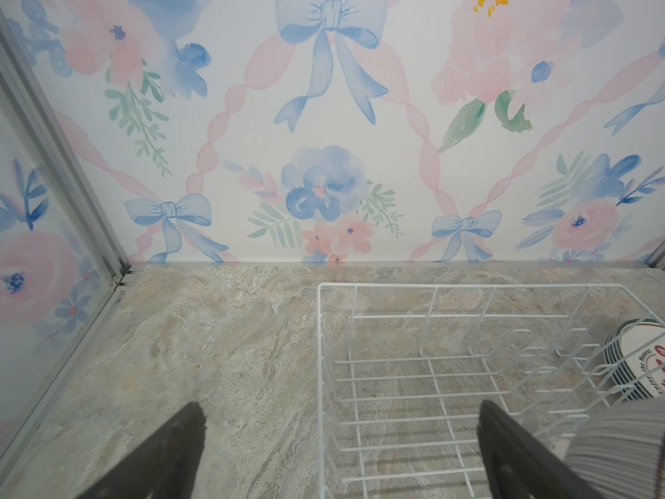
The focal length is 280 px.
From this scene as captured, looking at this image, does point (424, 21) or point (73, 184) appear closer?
point (424, 21)

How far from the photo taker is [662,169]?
52.1 centimetres

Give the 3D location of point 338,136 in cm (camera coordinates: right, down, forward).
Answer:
(1.0, -16.9, 45.3)

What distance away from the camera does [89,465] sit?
304mm

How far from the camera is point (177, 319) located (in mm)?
449

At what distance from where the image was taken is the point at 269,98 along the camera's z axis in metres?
0.418

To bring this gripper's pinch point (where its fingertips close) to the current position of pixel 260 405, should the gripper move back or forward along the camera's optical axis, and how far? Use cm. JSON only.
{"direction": "forward", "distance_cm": 26.4}

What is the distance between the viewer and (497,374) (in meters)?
0.402

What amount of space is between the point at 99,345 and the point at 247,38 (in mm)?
449

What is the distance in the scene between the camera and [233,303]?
477 mm

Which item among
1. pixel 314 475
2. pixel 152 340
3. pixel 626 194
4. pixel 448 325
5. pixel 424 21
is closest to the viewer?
pixel 314 475

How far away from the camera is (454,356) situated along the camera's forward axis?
1.361 ft

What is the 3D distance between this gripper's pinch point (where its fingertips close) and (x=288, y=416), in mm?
298

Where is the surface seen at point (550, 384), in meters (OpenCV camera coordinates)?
(0.322, 0.185, 0.396)

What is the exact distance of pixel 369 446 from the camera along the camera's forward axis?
326mm

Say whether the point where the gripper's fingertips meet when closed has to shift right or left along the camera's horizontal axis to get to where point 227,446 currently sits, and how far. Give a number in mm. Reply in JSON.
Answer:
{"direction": "left", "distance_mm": 123}

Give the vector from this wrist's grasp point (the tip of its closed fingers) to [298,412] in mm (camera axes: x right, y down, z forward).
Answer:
(-45, 141, 260)

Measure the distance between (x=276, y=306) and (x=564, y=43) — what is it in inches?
22.51

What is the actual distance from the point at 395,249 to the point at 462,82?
297mm

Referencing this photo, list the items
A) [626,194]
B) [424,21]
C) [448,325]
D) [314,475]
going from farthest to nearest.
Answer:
[626,194] → [448,325] → [424,21] → [314,475]

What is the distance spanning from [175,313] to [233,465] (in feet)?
0.799

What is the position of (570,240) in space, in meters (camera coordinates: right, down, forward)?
(0.533, -0.019, 0.608)

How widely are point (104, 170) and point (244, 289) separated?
28.1 cm

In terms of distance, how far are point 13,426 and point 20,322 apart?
12.5cm

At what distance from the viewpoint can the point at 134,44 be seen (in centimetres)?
37.2

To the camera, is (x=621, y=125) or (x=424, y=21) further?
(x=621, y=125)

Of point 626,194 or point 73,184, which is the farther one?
point 626,194
